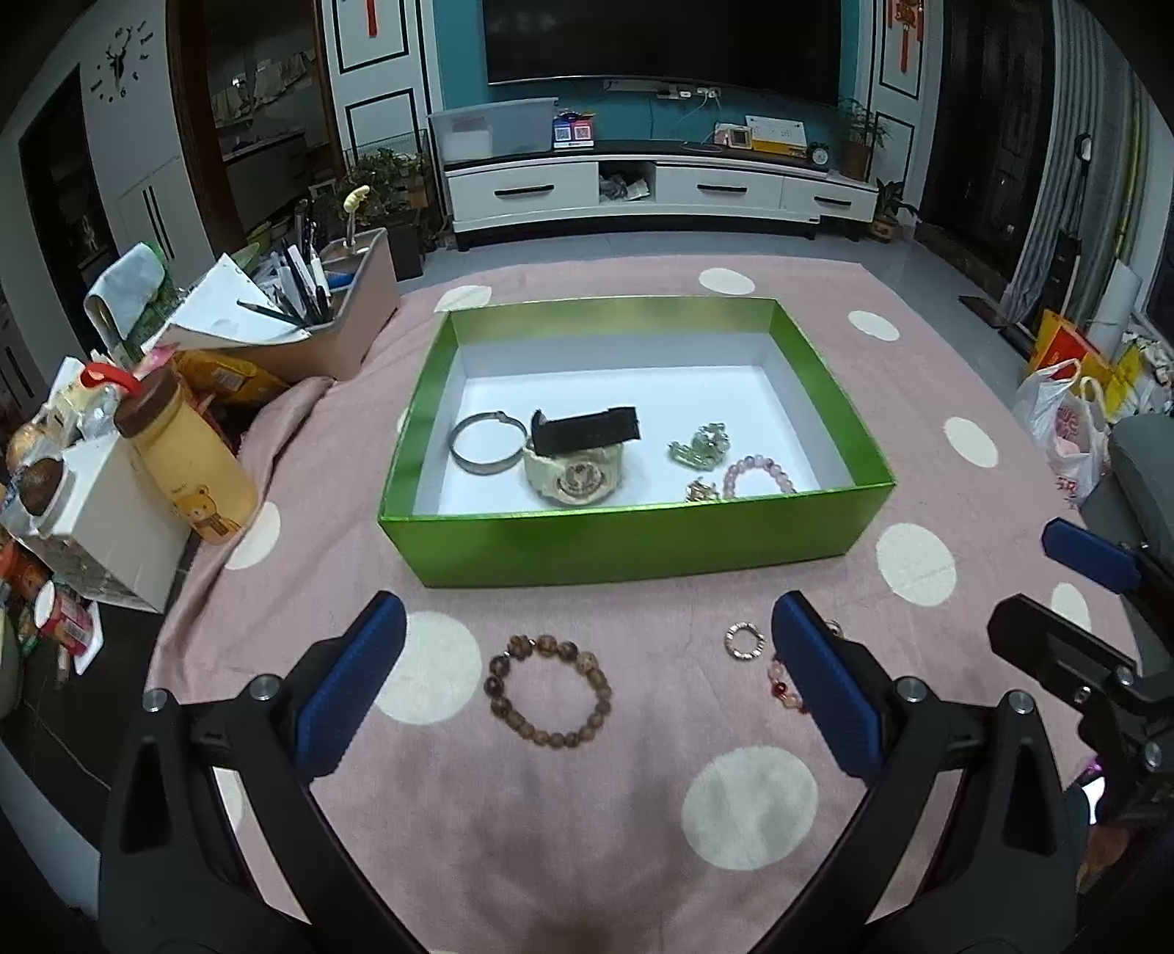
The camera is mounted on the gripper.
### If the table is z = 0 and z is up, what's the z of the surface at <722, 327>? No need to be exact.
Roughly 42 mm.

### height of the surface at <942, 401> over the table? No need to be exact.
Roughly 0 mm.

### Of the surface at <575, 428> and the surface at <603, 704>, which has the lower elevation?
The surface at <603, 704>.

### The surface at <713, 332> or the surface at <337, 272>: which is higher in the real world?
The surface at <337, 272>.

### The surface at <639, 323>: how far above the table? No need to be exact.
Roughly 46 mm.

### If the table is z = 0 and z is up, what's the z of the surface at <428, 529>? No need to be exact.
Roughly 64 mm.

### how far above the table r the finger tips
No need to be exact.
Roughly 119 mm.

